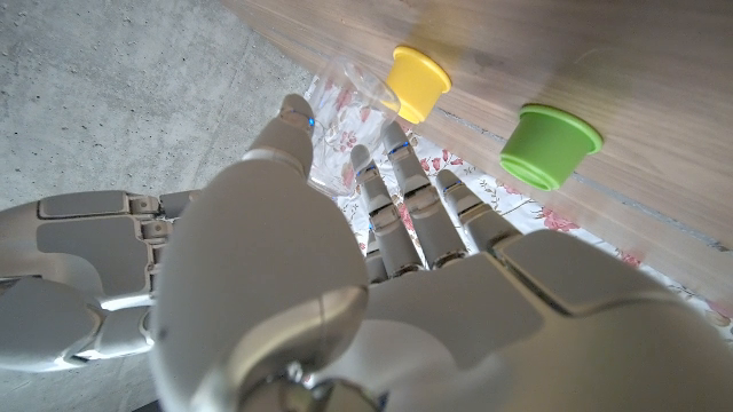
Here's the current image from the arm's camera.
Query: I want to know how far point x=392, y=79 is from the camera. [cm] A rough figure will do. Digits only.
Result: 20
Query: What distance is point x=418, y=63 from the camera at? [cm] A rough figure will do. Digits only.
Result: 19
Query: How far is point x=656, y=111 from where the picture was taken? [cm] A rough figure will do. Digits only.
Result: 10
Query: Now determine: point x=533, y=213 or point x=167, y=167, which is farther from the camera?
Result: point x=167, y=167
